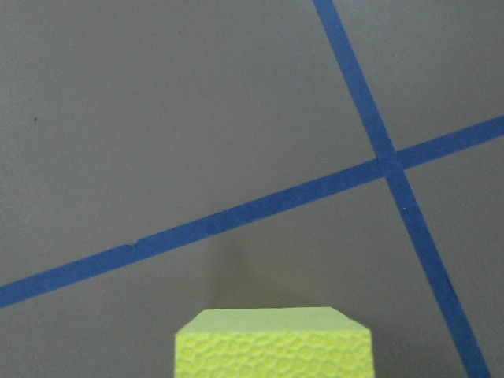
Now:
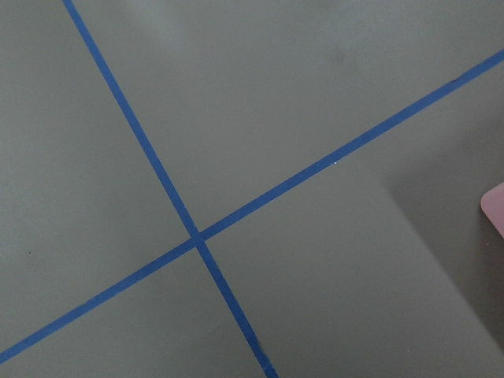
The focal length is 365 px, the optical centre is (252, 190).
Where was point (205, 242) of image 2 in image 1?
[404, 171]
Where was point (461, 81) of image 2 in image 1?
out of view
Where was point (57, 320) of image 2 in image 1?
[66, 265]
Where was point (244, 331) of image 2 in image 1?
[461, 365]
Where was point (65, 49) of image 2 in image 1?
out of view
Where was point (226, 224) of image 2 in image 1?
[447, 147]
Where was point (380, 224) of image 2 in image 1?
out of view
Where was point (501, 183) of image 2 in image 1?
out of view
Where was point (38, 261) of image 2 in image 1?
[49, 142]
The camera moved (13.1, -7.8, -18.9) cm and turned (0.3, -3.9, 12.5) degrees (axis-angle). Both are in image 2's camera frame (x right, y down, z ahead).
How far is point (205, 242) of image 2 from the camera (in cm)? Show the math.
Same point in image 1: (404, 171)
Lens distortion: small
With the camera's turn undone = (404, 171) rotated by (-0.3, 3.9, -12.5) degrees = (426, 136)
Disparity in x = 426 - 205 = 221 px
Pixels from centre = 426 - 252 = 174 px
Depth = (focal length * move right - pixels from centre * move ahead) / disparity = (365 * 13.1 - 174 * (-18.9)) / 221 = (4781.5 - (-3288.6)) / 221 = 8070.1 / 221 = 36.5 cm
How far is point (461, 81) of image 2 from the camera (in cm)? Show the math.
Same point in image 1: out of view, so can't triangulate
Estimated depth ~ 36.4 cm
